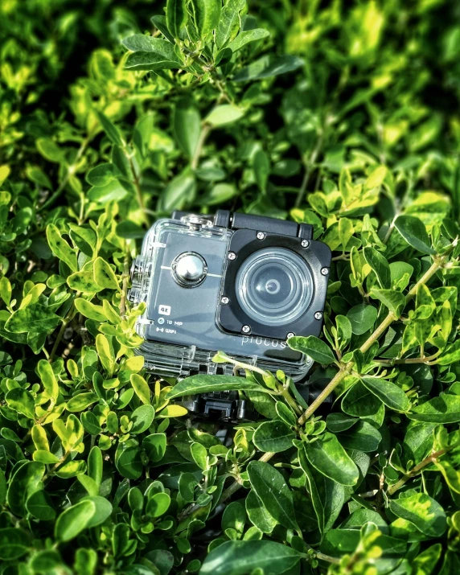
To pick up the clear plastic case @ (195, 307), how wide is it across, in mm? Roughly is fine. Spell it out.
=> seventy-six millimetres
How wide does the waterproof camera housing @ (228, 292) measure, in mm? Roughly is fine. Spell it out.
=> seventy-two millimetres
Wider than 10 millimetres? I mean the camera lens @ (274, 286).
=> yes
